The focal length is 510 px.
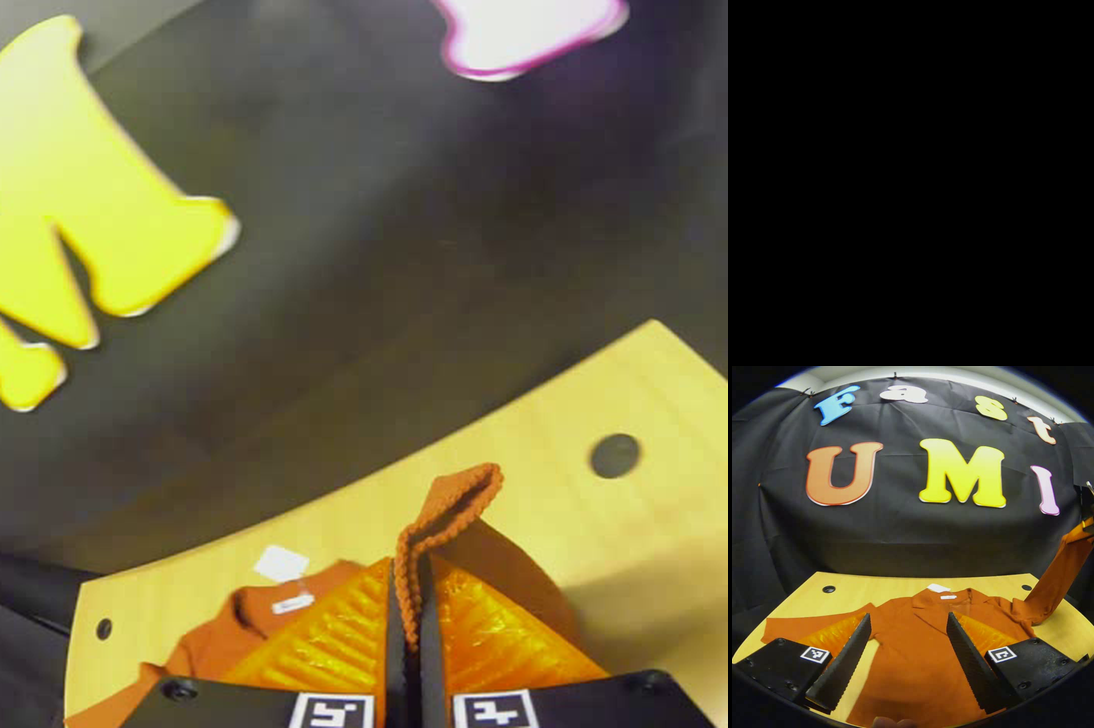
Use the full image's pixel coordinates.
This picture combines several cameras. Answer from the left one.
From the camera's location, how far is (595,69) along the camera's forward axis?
1.111ft

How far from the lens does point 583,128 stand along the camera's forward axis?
1.221ft

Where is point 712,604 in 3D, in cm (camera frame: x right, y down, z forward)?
(25.5, 21.4, 26.2)

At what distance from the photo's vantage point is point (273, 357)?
0.466 metres

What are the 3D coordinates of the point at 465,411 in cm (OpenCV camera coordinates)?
(11.4, 6.2, 54.6)

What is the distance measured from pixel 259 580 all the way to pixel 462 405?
0.355 m

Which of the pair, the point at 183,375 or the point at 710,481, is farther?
the point at 183,375

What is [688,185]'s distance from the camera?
41.0 cm

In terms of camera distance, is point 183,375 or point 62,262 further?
point 183,375

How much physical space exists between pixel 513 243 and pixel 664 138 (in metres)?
0.211

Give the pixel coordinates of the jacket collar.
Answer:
(261, 628)

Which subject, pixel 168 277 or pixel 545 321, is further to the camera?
pixel 545 321

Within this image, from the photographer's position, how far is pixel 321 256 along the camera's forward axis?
0.414 metres

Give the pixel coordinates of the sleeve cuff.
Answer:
(447, 510)

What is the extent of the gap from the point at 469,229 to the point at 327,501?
1.340 ft

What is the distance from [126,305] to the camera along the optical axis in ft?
1.349

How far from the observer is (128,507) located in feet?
1.872

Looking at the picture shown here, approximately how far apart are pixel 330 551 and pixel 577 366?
1.240 ft

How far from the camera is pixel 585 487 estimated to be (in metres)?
0.418
